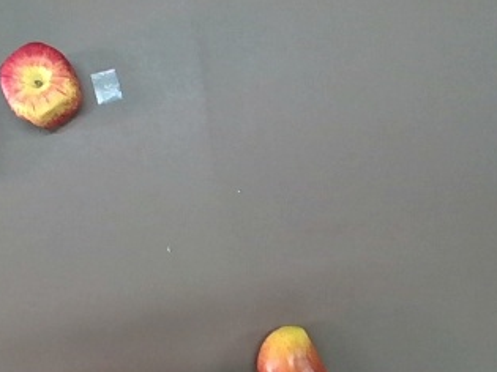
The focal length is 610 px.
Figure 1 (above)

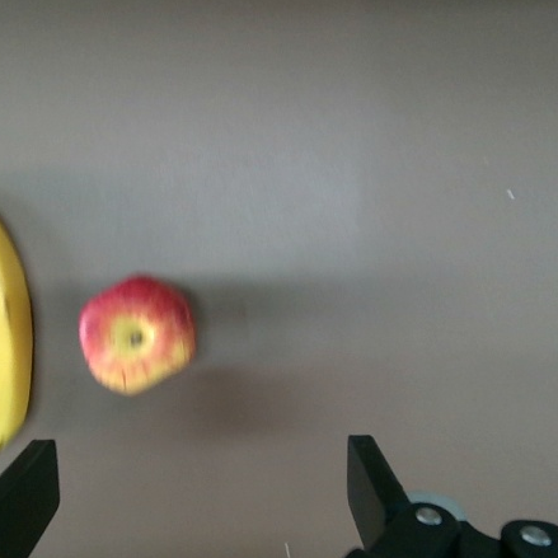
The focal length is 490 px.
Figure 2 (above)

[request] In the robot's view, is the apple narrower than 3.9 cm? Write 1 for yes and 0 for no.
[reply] 0
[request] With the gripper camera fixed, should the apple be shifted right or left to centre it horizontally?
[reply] Right
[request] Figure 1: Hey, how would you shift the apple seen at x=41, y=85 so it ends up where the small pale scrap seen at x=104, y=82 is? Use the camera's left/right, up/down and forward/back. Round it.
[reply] 5 cm right, 2 cm up, 5 cm forward
